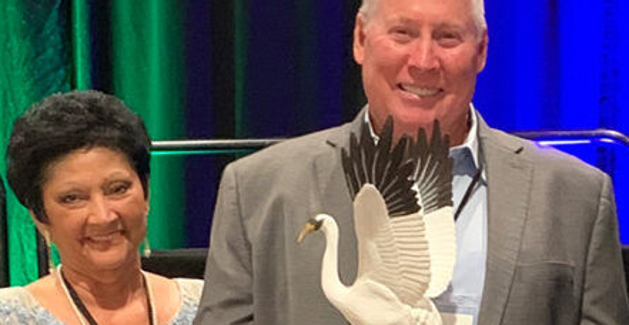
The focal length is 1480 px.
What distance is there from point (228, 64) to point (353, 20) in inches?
18.3

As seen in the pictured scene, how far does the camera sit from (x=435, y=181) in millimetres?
1870

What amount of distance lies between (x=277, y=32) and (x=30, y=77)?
2.92 feet

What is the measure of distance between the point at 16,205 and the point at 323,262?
3.37 metres

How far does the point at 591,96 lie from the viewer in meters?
4.83

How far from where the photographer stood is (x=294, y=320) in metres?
1.99

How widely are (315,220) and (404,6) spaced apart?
0.32 m

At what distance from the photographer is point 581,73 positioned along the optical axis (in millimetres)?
4828

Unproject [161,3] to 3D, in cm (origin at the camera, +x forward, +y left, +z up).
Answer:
(507, 51, 54)

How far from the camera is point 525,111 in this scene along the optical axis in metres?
4.89

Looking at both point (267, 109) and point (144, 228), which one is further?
point (267, 109)

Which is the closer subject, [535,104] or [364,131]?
[364,131]

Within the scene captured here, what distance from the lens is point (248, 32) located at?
503 cm

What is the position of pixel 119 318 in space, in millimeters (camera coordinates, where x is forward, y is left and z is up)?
(2350, 304, -244)

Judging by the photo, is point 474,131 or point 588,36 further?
point 588,36

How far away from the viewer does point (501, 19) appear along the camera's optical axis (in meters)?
4.88

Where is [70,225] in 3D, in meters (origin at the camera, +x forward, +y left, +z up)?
(2.31, 0.37, -0.10)

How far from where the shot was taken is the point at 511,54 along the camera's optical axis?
16.0 feet

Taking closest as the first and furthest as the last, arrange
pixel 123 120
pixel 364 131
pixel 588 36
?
pixel 364 131, pixel 123 120, pixel 588 36

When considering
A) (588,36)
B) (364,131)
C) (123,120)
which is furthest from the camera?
(588,36)

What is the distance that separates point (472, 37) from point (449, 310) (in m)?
0.38

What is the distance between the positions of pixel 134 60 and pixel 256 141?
1.20 m

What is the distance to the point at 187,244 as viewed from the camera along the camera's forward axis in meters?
5.11
